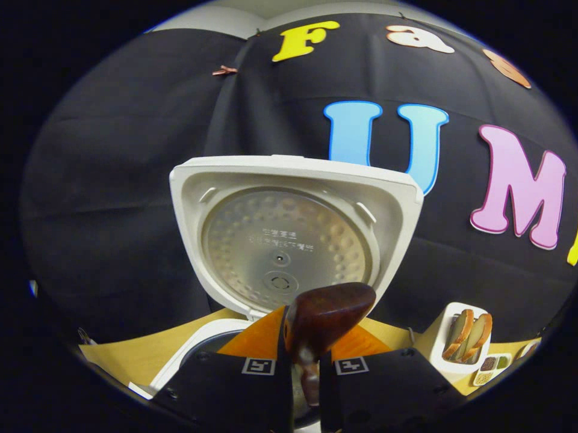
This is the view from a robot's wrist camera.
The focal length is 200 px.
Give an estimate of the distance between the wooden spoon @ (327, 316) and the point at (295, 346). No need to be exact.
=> around 3 centimeters
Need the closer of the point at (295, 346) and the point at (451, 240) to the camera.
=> the point at (295, 346)
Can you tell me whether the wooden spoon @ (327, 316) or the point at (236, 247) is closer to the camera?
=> the wooden spoon @ (327, 316)
